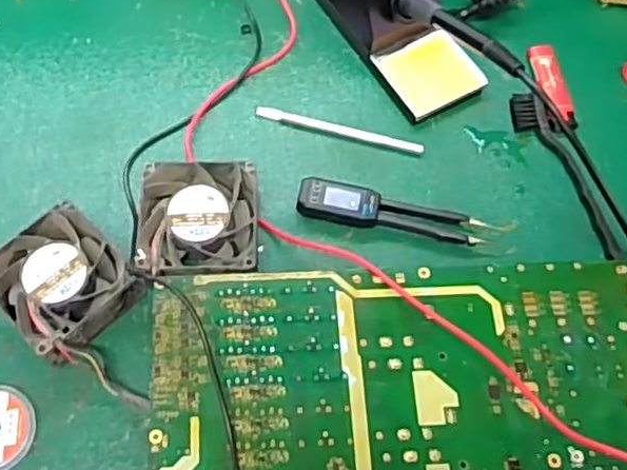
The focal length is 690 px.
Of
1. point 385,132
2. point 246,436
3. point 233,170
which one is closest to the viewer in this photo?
point 246,436

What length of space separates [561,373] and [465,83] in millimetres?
241

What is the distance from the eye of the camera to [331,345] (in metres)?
0.434

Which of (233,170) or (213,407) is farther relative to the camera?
(233,170)

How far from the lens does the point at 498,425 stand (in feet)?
1.388

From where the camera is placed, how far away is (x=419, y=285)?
17.90 inches

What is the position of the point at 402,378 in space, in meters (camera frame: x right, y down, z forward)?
(0.053, 0.088, 0.430)

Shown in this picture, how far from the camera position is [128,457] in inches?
17.02

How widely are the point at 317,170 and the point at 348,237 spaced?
6.1 centimetres

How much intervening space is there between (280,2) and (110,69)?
0.157 meters

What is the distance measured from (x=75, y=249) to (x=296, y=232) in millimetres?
157

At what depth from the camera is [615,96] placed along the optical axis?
1.888 feet

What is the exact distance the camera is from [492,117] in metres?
0.561

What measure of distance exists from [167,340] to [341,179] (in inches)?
7.36

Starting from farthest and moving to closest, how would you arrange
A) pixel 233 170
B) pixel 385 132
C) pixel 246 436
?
pixel 385 132 > pixel 233 170 > pixel 246 436

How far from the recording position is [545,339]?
44.7 cm

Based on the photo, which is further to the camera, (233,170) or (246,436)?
(233,170)

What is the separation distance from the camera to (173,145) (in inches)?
20.85

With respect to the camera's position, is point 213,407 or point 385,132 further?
point 385,132

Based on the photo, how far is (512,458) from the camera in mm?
416

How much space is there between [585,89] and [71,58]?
42.6 cm

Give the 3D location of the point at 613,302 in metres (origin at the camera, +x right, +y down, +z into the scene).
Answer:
(0.194, 0.044, 0.461)

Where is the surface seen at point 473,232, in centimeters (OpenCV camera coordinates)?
(11.7, -0.2, 51.4)
